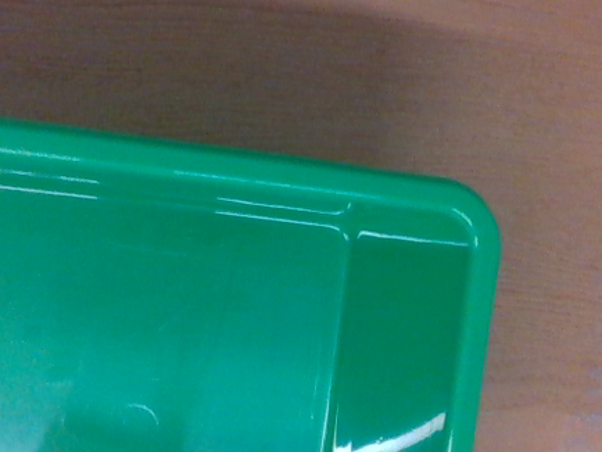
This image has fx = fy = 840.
| estimated depth of the point at x=371, y=332 | 39 cm |
| the point at x=458, y=369 camera range | 31 cm |
| shallower of the point at x=168, y=113 and the point at x=457, y=326 | The point at x=457, y=326 |
| the point at x=350, y=406 range from camera | 41 cm |
| estimated depth of the point at x=502, y=229 | 44 cm |
